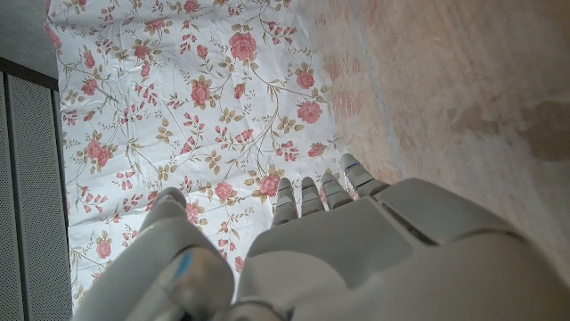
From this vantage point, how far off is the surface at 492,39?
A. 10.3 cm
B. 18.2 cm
A. 10.3 cm

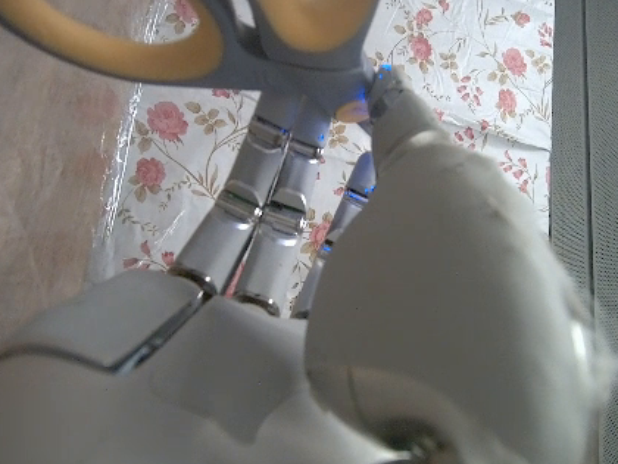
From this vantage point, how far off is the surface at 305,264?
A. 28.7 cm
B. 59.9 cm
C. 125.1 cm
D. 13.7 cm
B. 59.9 cm

